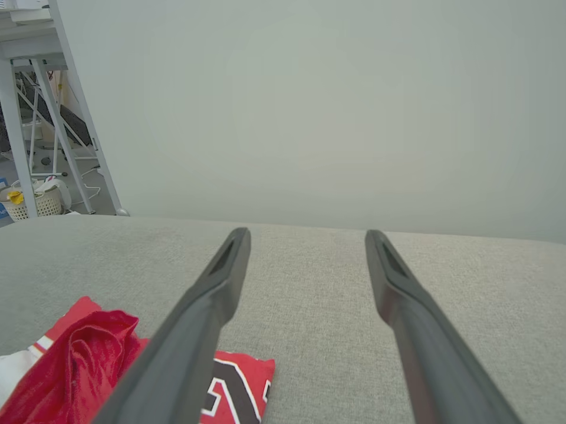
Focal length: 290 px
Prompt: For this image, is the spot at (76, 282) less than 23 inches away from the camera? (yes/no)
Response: yes

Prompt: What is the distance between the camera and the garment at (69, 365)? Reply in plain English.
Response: Close to 7.4 inches.

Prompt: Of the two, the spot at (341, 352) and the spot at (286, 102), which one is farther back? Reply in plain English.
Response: Probably the spot at (286, 102).

